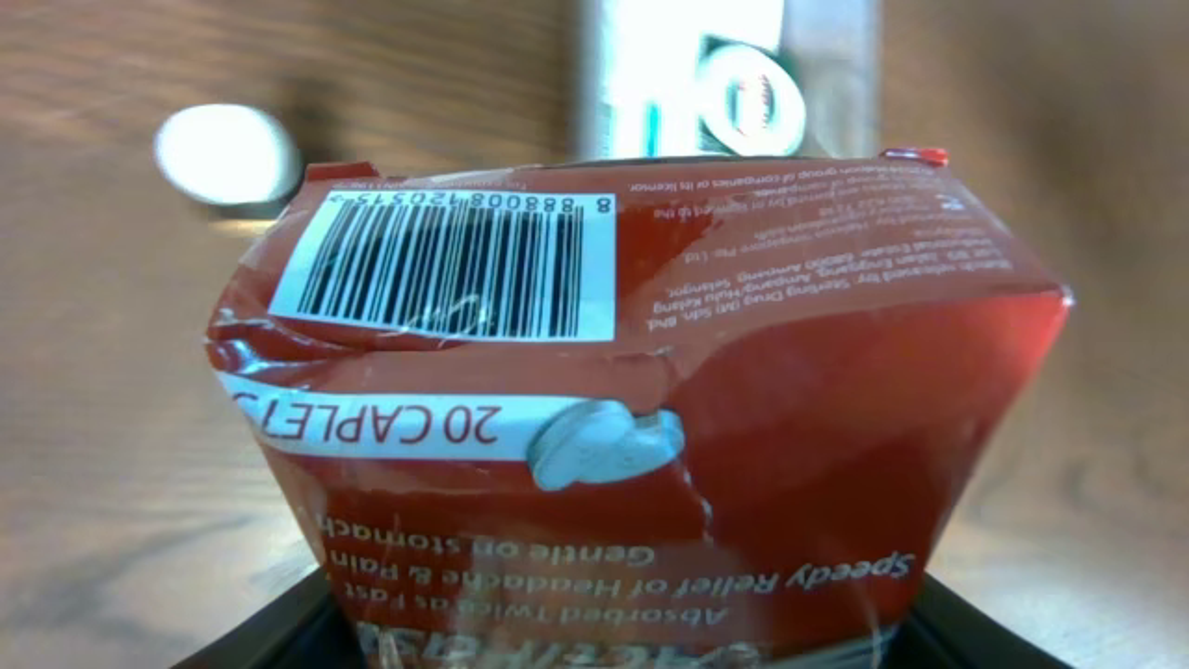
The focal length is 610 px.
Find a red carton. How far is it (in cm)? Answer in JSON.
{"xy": [621, 383], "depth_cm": 5.2}
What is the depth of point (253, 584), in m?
0.301
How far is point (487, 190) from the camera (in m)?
0.066
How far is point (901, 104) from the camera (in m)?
0.409
